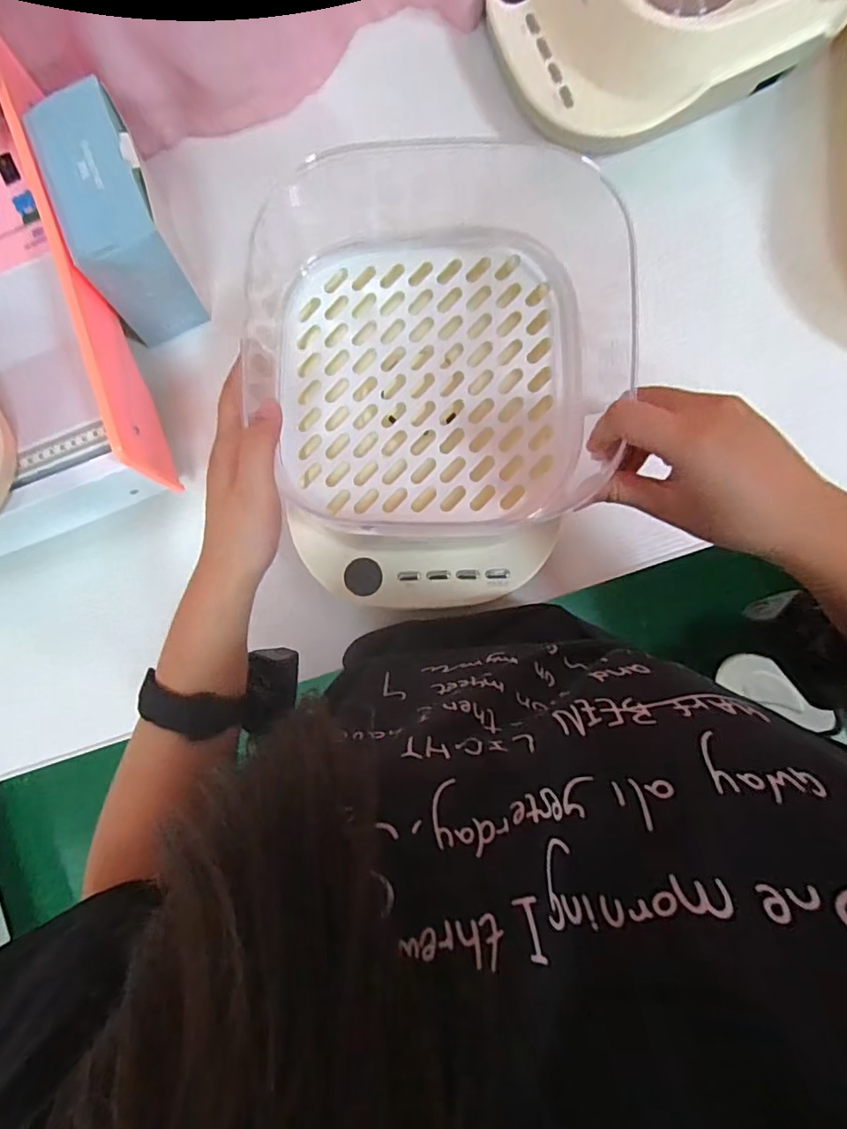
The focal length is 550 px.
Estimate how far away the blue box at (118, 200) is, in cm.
48.9
